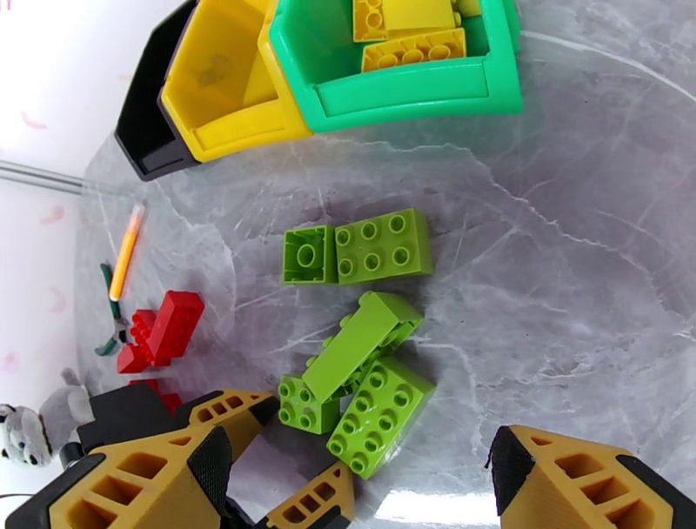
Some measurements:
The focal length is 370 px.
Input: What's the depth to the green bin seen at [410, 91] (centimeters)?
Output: 16.2 cm
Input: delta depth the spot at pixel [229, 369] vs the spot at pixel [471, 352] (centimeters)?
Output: 9.3 cm
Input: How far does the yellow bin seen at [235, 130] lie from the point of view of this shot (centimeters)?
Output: 23.0 cm
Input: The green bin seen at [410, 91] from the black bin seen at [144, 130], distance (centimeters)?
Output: 30.4 cm
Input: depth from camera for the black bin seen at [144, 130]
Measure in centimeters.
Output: 32.0 cm
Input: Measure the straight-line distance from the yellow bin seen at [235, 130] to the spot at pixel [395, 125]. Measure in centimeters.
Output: 10.9 cm
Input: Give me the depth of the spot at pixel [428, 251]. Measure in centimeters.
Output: 18.7 cm
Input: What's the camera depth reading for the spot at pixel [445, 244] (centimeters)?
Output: 18.7 cm
